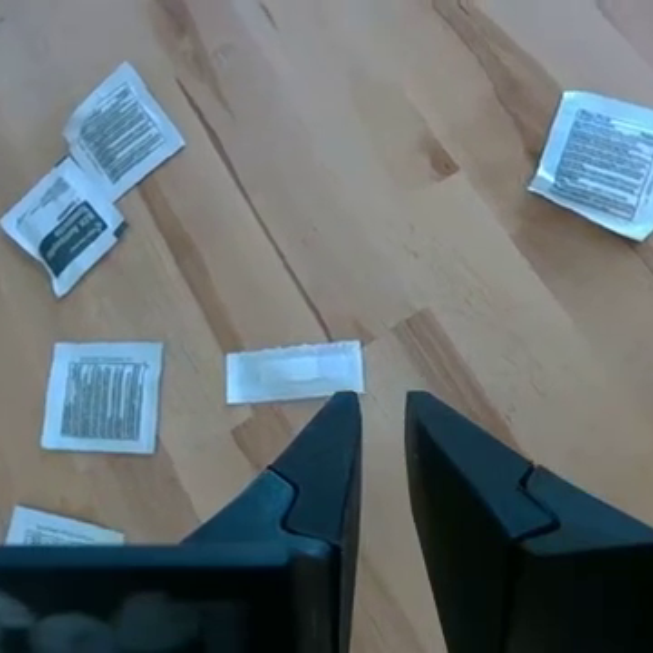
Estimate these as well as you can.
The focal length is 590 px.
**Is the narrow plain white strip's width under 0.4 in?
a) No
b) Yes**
a

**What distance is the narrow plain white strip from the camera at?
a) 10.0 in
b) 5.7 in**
a

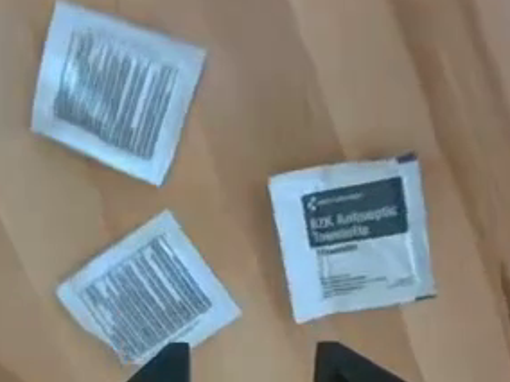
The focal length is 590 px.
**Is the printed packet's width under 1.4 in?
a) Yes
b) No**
b

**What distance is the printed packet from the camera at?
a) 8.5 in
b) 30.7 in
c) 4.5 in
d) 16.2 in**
a

